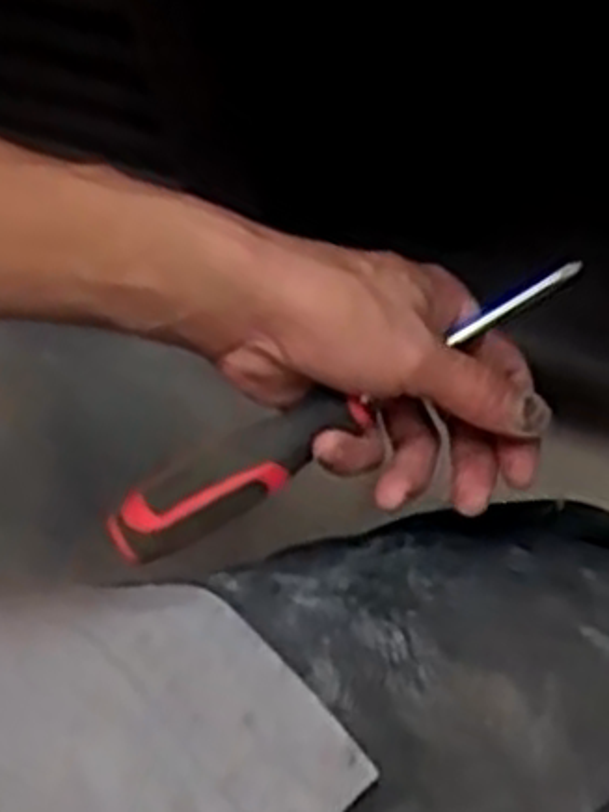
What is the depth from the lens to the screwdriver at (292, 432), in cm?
50.9
